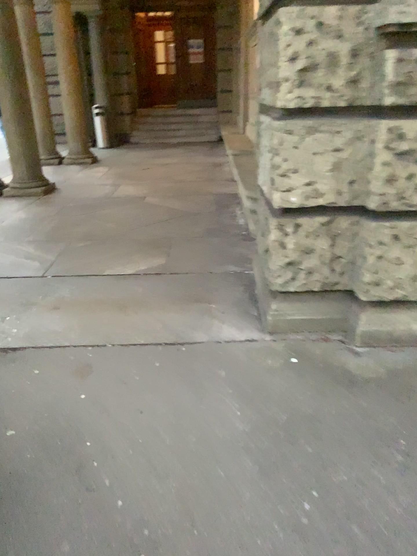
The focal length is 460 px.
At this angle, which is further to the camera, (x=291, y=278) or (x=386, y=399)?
(x=291, y=278)

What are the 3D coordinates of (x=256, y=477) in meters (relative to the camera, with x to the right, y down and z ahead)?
(0.19, 0.81, 1.81)

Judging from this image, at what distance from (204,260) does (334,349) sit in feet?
5.30

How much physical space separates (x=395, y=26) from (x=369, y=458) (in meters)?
1.91

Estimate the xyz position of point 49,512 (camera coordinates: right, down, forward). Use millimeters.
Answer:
(-573, 874, 1674)

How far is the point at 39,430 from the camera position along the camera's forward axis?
208 cm

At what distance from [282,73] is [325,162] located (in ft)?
1.64

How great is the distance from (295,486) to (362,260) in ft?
4.32

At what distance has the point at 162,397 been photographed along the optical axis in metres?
2.28

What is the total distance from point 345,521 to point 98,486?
92 cm

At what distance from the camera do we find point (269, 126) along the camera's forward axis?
2.43 m

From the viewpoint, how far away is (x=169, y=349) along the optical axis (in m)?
2.68

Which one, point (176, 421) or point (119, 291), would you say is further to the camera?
point (119, 291)

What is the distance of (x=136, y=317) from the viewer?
305 cm

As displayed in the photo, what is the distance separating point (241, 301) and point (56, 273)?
5.16 ft

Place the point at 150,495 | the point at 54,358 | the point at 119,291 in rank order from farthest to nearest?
1. the point at 119,291
2. the point at 54,358
3. the point at 150,495

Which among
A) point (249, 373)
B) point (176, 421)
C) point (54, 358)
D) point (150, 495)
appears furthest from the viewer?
point (54, 358)

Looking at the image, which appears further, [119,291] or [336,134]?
[119,291]

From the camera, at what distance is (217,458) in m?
1.91

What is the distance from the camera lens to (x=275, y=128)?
7.81 feet

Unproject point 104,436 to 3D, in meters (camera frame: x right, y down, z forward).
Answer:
(-0.46, 0.73, 2.04)

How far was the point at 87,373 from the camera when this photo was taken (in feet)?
8.13

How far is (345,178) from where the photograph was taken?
2.45 metres
